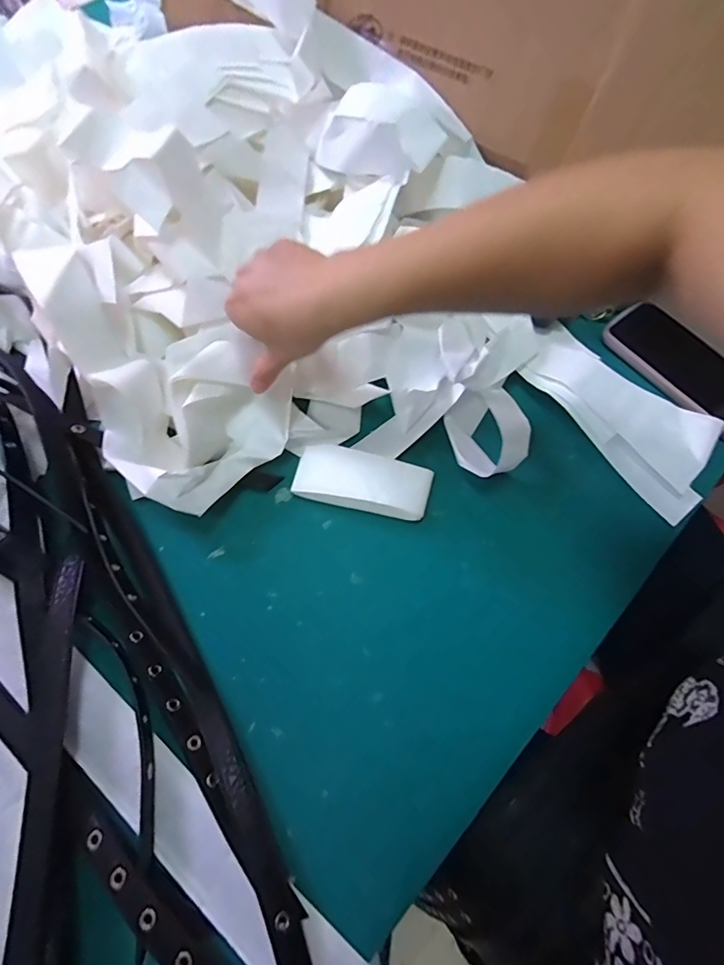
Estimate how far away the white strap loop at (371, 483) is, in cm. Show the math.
Endpoints: (297, 467), (428, 499)
Actual size ≈ 12.0 cm
Size in pixels = √((428 − 297)² + (499 − 467)²) = 135 px
Focal length ≈ 450 px
Depth = focal length × actual size ÷ size in pixels = 450 × 12.0 ÷ 135 = 40.0 cm
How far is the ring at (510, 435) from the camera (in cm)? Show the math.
Endpoints: (487, 389), (487, 477)
Actual size ≈ 8.1 cm
Size in pixels = 477 − 389 = 88 px
Depth = focal length × actual size ÷ size in pixels = 450 × 8.1 ÷ 88 = 41.4 cm
